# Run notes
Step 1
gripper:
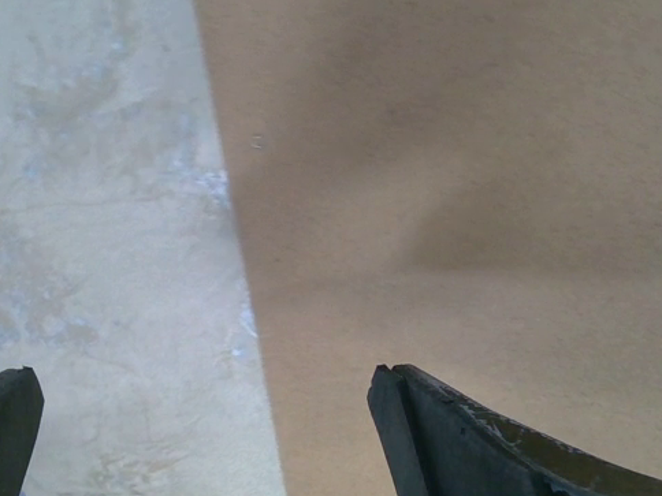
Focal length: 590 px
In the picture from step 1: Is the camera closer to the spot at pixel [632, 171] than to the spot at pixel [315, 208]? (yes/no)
yes
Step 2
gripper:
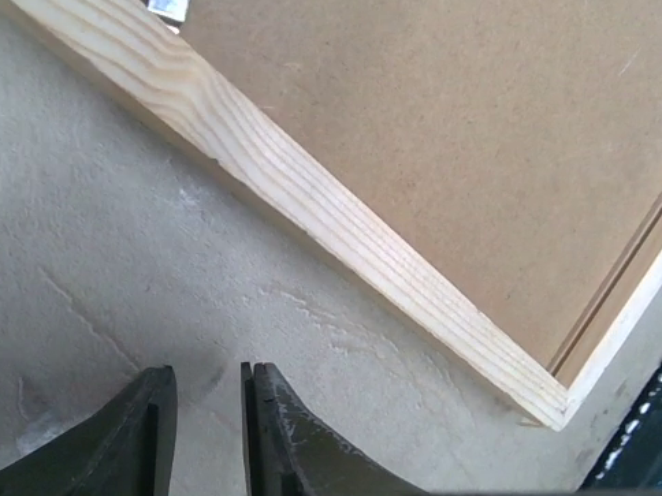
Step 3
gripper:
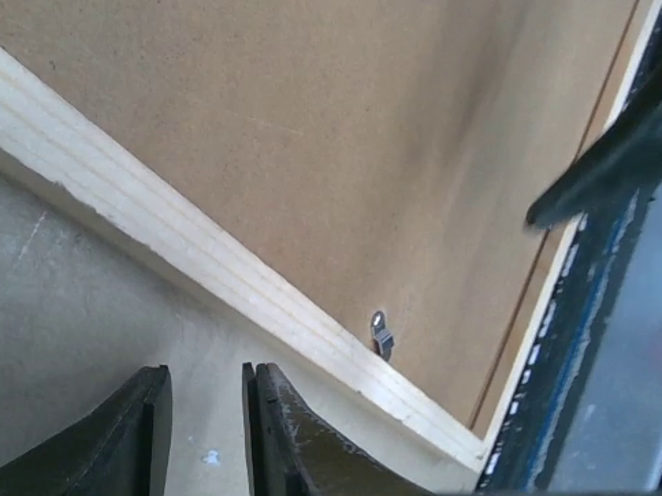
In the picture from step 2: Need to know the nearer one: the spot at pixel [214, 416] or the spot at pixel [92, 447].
The spot at pixel [92, 447] is nearer.
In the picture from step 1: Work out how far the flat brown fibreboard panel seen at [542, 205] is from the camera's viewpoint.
Close to 16.3 centimetres.
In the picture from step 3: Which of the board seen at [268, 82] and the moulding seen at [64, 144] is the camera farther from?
That's the board.
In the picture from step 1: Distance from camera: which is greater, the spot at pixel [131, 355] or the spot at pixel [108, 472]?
Probably the spot at pixel [108, 472].
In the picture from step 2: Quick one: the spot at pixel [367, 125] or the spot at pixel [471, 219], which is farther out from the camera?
That's the spot at pixel [471, 219].
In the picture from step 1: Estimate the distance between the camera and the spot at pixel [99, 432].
I'd estimate 26.6 centimetres.
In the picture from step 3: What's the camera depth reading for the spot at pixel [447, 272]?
Around 25.3 centimetres.
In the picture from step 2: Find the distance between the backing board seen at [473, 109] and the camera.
17.0 centimetres from the camera.
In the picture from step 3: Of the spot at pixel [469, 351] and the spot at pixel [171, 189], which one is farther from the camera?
The more distant is the spot at pixel [469, 351].
